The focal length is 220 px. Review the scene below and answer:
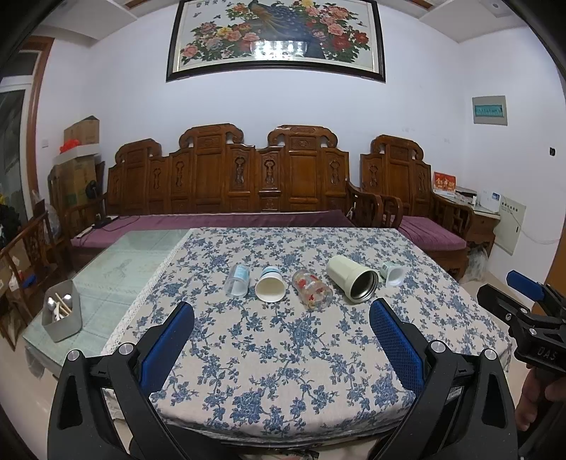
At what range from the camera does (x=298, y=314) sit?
1.554 feet

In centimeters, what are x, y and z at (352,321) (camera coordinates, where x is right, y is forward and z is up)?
(15.8, 44.7, -18.2)

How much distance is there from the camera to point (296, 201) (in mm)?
1579

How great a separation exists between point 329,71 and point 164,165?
1.515m

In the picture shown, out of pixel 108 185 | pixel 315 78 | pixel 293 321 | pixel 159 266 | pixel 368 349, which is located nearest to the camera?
pixel 368 349

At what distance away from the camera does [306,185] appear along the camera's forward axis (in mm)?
1562

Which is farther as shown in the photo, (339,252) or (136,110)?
(136,110)

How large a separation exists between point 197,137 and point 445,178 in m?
2.166

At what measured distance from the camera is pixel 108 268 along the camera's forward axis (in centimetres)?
60.3

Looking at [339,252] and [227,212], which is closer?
[339,252]

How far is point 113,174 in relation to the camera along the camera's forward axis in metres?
1.474

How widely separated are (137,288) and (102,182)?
1.794 m

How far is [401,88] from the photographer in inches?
52.12

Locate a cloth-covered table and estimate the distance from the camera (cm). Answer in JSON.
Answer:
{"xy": [283, 340], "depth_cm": 40.3}

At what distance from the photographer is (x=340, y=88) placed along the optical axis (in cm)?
135.6

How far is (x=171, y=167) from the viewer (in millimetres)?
1505

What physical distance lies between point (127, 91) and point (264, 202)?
1.716 meters

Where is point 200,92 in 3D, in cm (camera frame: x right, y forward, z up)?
(-65.2, 133.5, 117.1)

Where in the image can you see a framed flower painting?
(276, 39)

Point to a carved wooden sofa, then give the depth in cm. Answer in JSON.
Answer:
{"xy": [248, 184], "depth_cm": 155.1}
